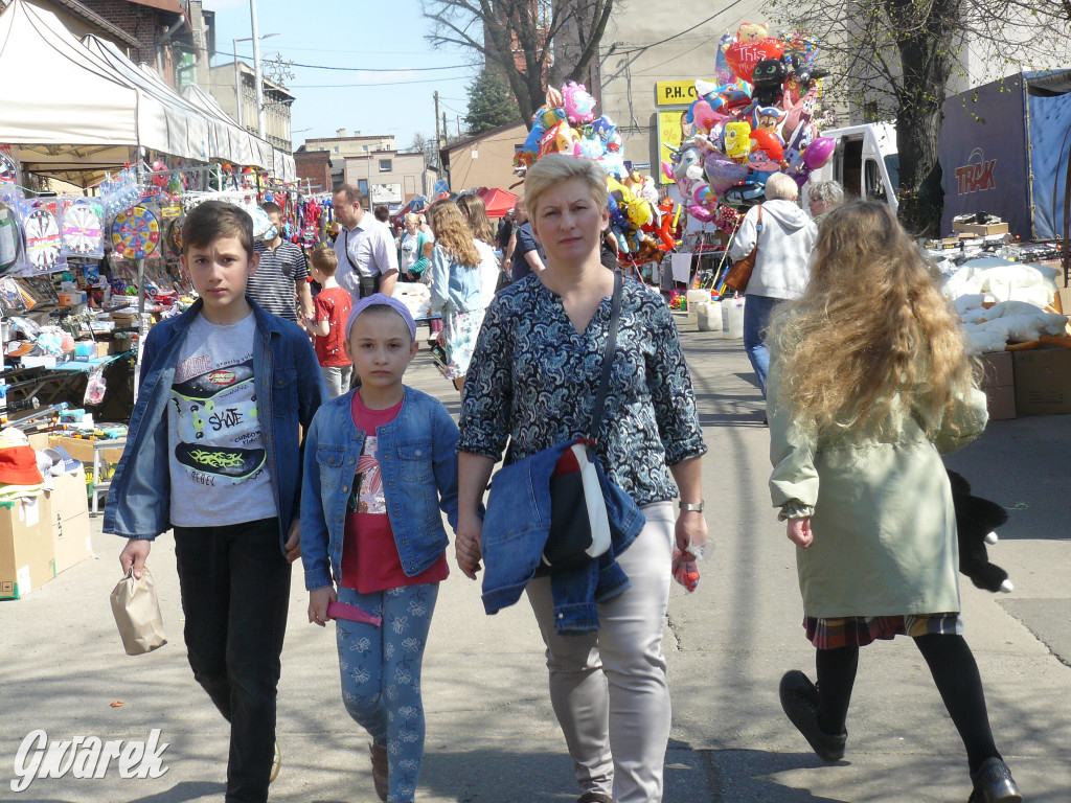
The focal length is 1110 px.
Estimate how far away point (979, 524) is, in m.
3.348
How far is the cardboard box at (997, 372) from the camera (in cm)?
860.2
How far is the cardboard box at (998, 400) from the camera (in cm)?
861.7
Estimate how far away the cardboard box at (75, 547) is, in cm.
606.1
